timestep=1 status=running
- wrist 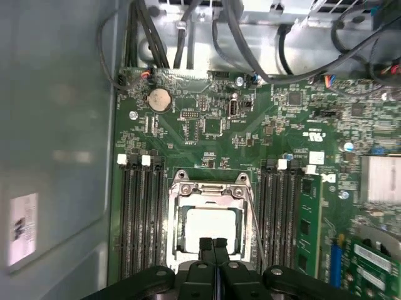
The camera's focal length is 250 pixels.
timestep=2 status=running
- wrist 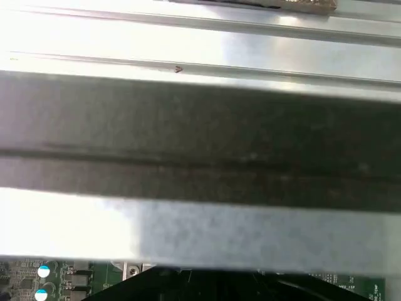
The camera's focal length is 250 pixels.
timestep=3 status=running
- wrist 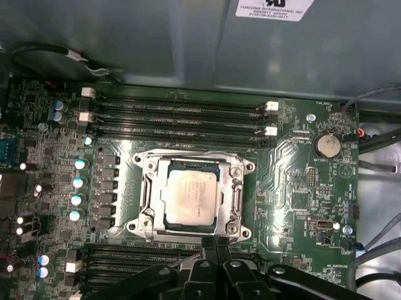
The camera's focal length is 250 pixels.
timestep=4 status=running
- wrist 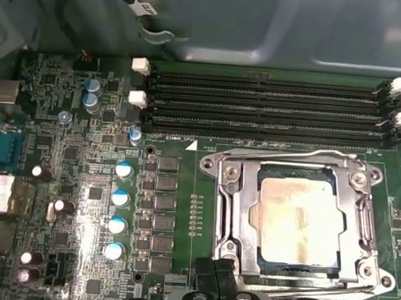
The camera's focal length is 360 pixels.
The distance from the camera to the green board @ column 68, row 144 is 19.3 centimeters.
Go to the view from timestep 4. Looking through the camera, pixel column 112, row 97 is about 20.3 centimeters away.
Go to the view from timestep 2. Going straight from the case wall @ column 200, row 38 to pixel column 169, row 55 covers 3.0 centimeters.
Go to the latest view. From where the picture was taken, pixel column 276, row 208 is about 18.5 centimeters away.
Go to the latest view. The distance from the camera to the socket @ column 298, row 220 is 18.4 centimeters.
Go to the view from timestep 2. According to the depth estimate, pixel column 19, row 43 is 19.8 centimeters from the camera.
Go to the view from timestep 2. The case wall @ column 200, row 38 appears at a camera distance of 20.9 centimeters.
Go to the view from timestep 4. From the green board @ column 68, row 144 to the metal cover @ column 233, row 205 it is 9.5 centimeters.
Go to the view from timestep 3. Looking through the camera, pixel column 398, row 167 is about 22.7 centimeters away.
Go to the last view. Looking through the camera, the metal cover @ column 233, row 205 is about 18.6 centimeters away.
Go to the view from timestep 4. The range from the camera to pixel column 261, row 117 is 20.4 centimeters.
